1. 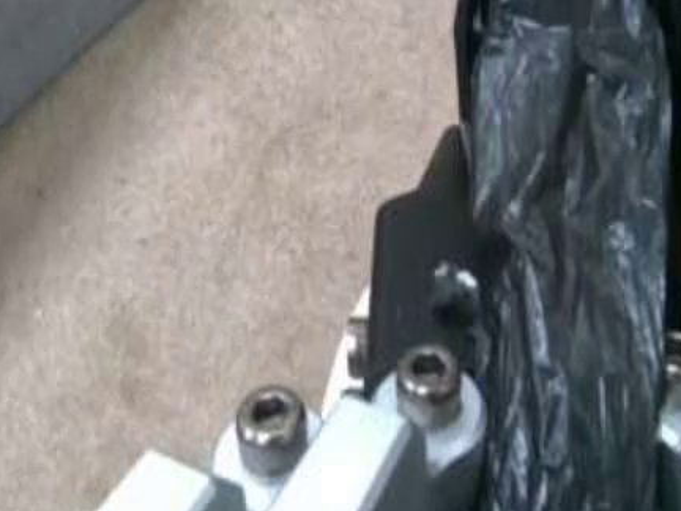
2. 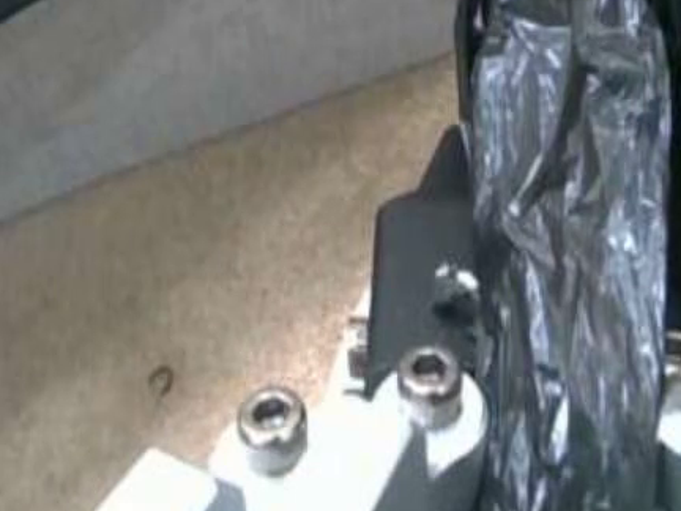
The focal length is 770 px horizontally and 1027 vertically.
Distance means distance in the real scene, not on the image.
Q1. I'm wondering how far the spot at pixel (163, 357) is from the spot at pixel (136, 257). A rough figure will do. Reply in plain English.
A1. Approximately 7 cm.

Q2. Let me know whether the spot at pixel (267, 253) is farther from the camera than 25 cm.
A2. yes

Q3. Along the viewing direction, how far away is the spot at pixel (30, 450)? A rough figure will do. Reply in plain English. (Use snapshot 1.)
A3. Around 47 cm.

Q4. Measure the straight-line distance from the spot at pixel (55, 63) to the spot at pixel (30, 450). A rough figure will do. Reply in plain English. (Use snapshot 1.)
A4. 24 cm or so.

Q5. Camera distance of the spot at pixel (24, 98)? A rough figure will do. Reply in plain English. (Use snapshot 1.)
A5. About 60 cm from the camera.

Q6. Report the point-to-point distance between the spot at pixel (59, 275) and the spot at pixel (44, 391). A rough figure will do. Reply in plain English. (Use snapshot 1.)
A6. roughly 7 cm

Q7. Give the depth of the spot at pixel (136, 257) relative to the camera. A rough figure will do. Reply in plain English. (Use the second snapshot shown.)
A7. Estimated at 53 cm.

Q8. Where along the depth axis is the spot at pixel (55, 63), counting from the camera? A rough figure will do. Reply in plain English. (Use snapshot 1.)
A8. Maybe 60 cm.

